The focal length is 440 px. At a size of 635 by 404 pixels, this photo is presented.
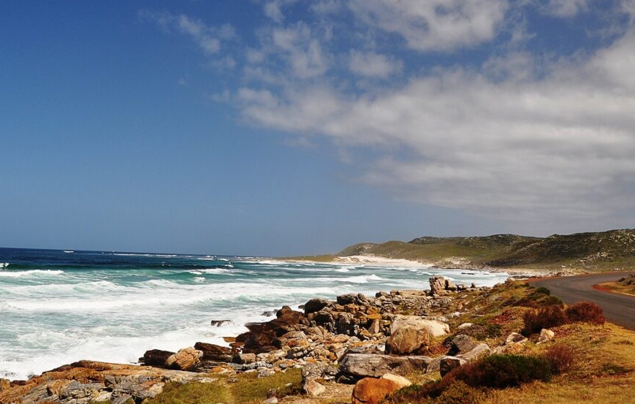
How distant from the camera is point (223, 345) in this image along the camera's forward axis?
25.6 metres

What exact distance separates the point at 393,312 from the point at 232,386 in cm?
2141

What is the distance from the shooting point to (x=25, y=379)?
18.4 meters

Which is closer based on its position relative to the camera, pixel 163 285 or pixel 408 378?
pixel 408 378

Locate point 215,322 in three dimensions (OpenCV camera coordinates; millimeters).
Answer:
(-7311, 8622, 31119)

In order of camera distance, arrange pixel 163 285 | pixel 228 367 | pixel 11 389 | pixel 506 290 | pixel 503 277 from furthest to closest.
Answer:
pixel 503 277 > pixel 163 285 > pixel 506 290 > pixel 228 367 > pixel 11 389

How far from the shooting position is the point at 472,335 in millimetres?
18360

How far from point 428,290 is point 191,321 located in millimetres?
25084

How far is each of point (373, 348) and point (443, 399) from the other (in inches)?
380

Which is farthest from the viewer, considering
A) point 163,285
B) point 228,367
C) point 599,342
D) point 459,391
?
point 163,285

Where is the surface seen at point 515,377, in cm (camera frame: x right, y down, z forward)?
(451, 402, 1026)

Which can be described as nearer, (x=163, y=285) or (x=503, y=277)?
(x=163, y=285)

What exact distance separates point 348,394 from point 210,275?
211 ft

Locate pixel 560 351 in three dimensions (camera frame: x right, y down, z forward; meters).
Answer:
(6.18, 3.83, 11.49)

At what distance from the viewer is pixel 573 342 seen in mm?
13679

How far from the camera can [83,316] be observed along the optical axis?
101 feet

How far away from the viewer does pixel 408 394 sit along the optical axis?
34.6 feet

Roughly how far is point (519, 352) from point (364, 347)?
8570mm

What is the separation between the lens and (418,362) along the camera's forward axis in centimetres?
1450

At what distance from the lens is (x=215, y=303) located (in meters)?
40.9

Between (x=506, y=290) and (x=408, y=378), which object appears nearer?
(x=408, y=378)

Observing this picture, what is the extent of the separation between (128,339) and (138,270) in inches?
2090

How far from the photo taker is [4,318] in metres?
28.3
